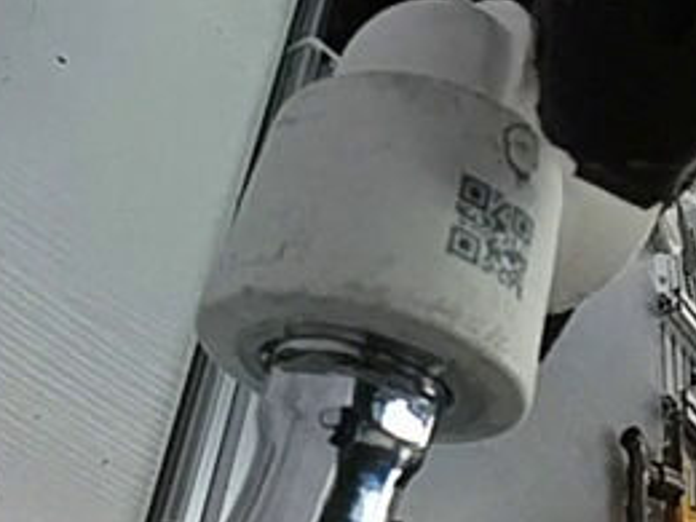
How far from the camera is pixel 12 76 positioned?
38.8cm

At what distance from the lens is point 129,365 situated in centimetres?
39.8

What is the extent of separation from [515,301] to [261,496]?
3.1 centimetres

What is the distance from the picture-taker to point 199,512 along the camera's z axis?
1.289ft

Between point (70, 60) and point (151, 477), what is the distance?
0.200 m

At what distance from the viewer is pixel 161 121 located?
1.491ft

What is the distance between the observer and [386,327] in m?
0.086

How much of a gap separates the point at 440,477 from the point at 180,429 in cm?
19.1

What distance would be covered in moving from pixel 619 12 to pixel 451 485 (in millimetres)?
482

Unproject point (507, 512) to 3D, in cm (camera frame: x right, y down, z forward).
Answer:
(10.5, 16.7, 58.3)

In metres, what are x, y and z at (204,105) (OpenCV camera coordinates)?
(-0.078, -0.084, 0.484)

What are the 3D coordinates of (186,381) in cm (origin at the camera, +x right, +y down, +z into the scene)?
(-7.5, 5.8, 42.3)

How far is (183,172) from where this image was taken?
1.501 feet

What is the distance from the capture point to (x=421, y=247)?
0.087m

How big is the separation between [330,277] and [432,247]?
0.034 ft

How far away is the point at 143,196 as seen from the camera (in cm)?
43.1

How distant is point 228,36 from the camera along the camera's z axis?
1.696 feet

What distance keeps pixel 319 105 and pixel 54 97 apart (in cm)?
34.1
